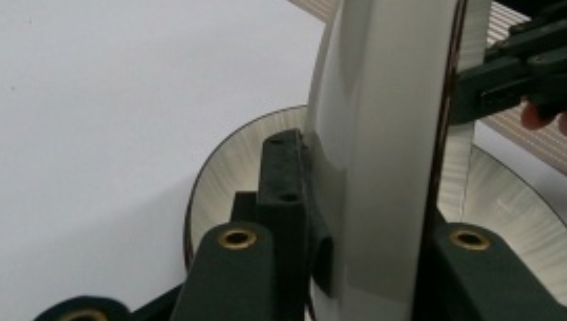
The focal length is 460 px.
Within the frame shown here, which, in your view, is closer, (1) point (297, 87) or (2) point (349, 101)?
(2) point (349, 101)

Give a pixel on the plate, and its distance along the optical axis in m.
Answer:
(383, 93), 0.067 m

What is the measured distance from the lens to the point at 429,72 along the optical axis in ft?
0.215

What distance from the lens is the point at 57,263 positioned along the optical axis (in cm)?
19.8

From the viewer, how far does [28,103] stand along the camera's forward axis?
27.0cm

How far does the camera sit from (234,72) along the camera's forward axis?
343 mm

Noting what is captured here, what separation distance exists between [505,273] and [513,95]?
162 millimetres

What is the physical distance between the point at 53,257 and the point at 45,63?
16.1 centimetres

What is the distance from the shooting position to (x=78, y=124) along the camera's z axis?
10.45 inches

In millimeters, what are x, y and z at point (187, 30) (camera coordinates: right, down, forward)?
(-80, -109, 376)

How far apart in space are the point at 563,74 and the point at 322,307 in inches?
6.73

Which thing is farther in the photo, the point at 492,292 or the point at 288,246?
the point at 288,246

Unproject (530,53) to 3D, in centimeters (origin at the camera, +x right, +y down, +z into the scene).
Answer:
(11.5, -5.0, 21.1)

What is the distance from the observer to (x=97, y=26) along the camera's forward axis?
0.354 metres

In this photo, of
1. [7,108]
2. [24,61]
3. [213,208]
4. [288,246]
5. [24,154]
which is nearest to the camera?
[288,246]

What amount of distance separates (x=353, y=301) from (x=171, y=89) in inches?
10.37

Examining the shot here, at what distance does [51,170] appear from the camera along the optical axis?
23.5 cm

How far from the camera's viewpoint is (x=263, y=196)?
3.37 inches
